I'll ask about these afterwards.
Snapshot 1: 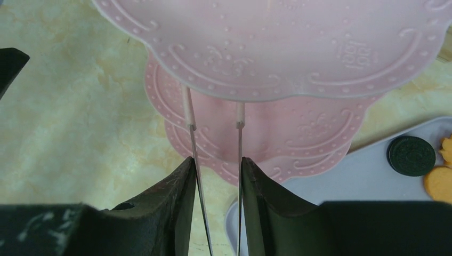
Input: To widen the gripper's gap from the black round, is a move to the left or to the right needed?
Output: Left
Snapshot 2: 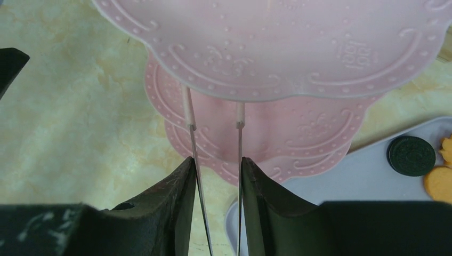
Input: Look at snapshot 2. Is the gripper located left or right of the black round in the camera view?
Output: Left
